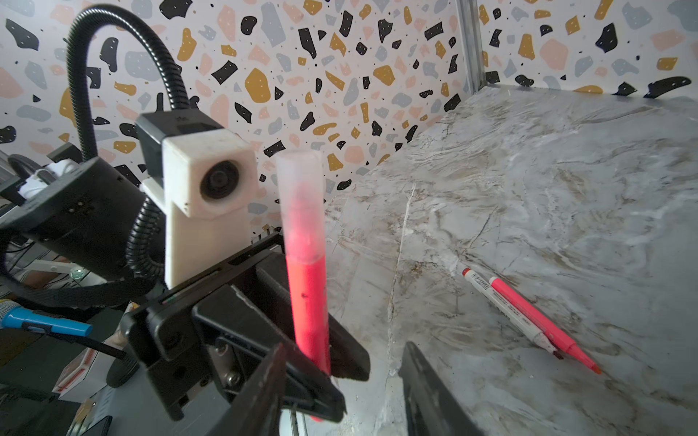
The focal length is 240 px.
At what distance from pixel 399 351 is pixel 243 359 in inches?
10.35

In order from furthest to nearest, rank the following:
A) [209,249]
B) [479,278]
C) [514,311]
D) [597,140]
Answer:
[597,140] > [479,278] > [514,311] > [209,249]

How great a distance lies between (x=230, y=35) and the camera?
515mm

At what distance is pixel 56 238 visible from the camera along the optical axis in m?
0.14

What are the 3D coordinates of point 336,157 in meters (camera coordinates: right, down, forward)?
(-0.020, -0.155, 0.702)

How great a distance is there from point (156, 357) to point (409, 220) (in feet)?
1.40

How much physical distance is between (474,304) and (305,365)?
30.1cm

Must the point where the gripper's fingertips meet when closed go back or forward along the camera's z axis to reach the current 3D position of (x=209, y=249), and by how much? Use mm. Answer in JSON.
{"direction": "forward", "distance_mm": 47}

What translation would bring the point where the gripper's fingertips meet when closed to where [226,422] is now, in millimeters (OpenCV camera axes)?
(-28, -3, -34)

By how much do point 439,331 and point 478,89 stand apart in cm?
68.0

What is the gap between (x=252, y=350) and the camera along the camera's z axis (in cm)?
11.2

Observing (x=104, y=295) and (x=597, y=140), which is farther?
(x=597, y=140)

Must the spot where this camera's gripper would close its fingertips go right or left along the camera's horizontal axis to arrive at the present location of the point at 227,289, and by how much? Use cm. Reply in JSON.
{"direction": "left", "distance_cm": 6.0}

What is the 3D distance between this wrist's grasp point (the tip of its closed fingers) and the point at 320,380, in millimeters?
17

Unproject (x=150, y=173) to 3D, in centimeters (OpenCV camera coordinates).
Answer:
(-9.5, -1.9, 12.1)

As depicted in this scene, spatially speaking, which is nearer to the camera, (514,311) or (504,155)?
(514,311)

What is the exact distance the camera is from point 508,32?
1.905 feet

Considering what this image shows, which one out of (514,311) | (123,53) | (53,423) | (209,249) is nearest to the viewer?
(209,249)

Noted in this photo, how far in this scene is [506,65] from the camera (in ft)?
2.06

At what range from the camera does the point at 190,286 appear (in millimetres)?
136

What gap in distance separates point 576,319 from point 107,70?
834 mm

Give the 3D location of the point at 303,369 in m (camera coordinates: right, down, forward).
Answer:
(-0.017, 0.060, 0.103)

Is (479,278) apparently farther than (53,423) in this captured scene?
No

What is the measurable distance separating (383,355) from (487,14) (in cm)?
75.1

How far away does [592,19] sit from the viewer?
1.448 ft

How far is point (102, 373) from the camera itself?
0.59 m

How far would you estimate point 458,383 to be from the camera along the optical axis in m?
0.28
